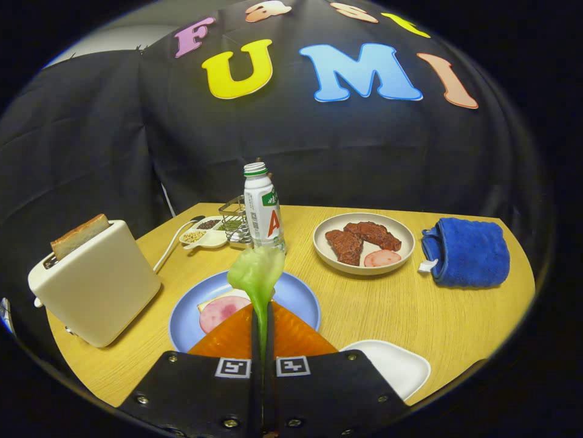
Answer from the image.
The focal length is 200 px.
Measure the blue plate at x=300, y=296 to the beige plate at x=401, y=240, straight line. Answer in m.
0.259 metres
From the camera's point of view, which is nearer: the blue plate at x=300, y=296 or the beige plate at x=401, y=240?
the blue plate
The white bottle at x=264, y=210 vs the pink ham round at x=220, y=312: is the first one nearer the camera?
nope
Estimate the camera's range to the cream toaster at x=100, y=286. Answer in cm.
16.6 centimetres
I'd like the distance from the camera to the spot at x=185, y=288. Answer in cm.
31.5 centimetres
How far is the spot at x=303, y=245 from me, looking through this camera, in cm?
43.0 centimetres
